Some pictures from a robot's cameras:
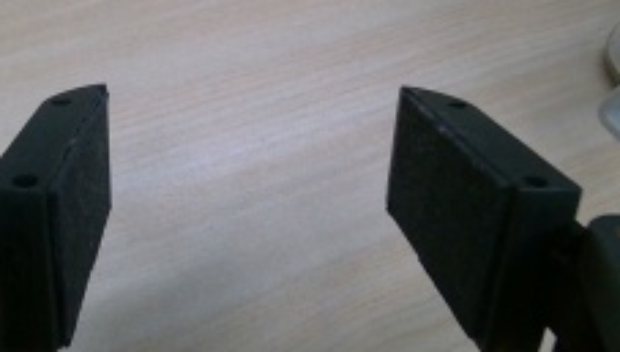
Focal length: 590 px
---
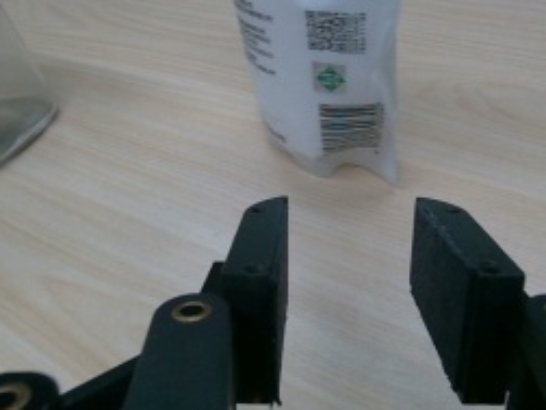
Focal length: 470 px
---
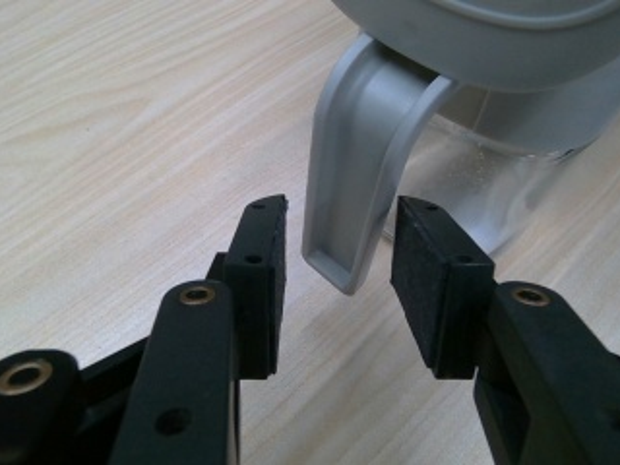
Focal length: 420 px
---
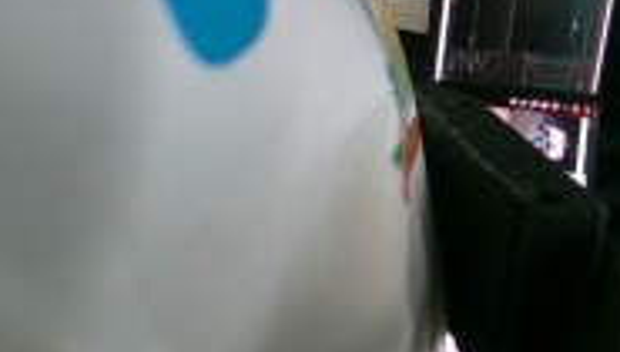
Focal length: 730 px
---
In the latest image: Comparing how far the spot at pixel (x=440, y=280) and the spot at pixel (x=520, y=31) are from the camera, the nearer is the spot at pixel (x=440, y=280).
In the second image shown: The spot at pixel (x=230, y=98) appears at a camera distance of 10.8 inches.
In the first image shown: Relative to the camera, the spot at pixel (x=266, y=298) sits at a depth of 5.1 inches.
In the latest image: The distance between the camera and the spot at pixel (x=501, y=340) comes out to 3.6 inches.
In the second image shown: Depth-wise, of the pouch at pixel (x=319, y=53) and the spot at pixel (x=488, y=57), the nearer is the pouch at pixel (x=319, y=53).
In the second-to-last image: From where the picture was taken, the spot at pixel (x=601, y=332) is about 5.8 inches away.
